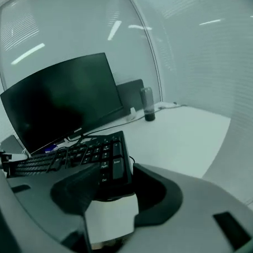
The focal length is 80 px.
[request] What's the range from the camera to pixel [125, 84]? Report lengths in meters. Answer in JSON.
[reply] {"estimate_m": 0.567}
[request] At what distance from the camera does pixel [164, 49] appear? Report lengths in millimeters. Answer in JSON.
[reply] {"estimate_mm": 516}
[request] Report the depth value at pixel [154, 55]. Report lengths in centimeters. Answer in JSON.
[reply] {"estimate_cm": 61.5}
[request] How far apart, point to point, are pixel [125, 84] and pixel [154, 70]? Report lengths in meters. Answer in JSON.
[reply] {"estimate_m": 0.365}
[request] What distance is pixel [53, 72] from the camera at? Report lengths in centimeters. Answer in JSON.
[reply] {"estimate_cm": 26.3}
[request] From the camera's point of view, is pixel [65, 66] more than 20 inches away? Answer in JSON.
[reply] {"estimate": false}
